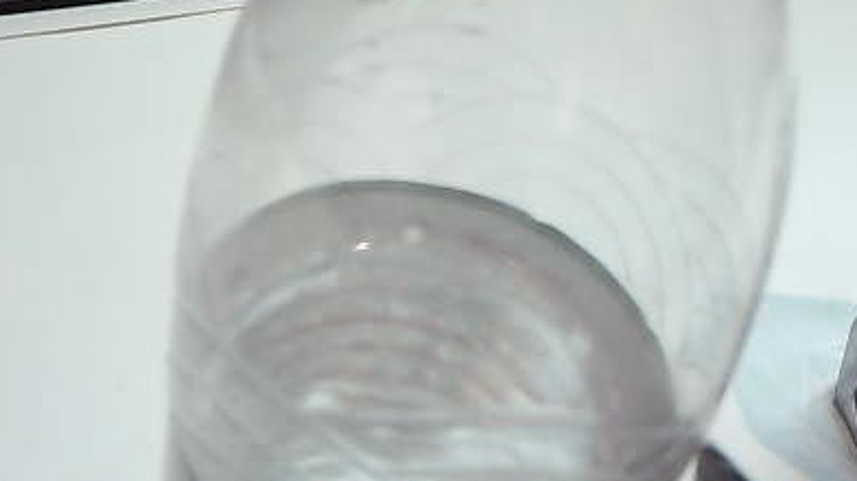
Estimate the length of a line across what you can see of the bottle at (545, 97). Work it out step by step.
Real span ≈ 23.7 cm
Edges: (228, 52), (788, 133)
Apparent span = √((788 − 228)² + (133 − 52)²) = 566 px
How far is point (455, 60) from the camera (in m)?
0.423
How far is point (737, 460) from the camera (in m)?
0.281
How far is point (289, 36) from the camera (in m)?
0.416
